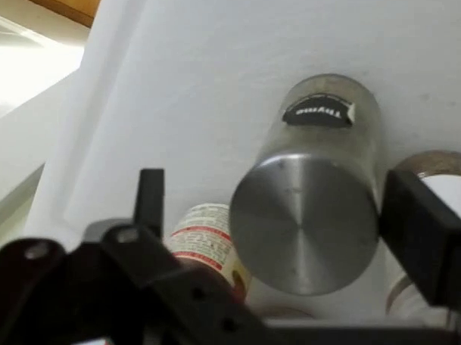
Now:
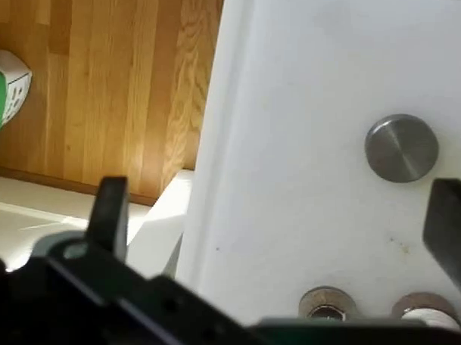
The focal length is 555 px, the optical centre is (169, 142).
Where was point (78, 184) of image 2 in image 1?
[50, 0]
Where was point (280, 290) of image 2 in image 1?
[256, 83]
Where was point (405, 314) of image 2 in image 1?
[452, 162]
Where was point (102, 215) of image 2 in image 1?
on the gripper
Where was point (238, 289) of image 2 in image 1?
[189, 69]
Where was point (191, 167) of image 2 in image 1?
hidden
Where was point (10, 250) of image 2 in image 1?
out of view
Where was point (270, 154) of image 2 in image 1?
out of view
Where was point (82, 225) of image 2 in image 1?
[43, 43]
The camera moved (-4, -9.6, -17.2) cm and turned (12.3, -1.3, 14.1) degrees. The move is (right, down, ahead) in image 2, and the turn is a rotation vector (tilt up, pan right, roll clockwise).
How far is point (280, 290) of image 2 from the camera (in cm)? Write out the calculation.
In image 1: (256, 83)
Lens distortion: small
With the camera's turn undone = (256, 83) rotated by (-12.3, 1.3, -14.1) degrees = (266, 180)
Disparity in y = 180 - 290 = -110 px
Pixels from centre = 180 - 142 = 38 px
Depth = (focal length * move down - pixels from centre * move ahead) / disparity = (555 * (-9.6) - 38 * (-17.2)) / (-110) = (-5328 - (-653.6)) / (-110) = -4674.4 / (-110) = 42.5 cm
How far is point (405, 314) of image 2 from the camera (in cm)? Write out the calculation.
In image 1: (452, 162)
Lens distortion: small
With the camera's turn undone = (452, 162) rotated by (-12.3, 1.3, -14.1) degrees = (484, 209)
Disparity in y = 209 - 314 = -105 px
Pixels from centre = 209 - 142 = 67 px
Depth = (focal length * move down - pixels from centre * move ahead) / disparity = (555 * (-9.6) - 67 * (-17.2)) / (-105) = (-5328 - (-1152.4)) / (-105) = -4175.6 / (-105) = 39.8 cm
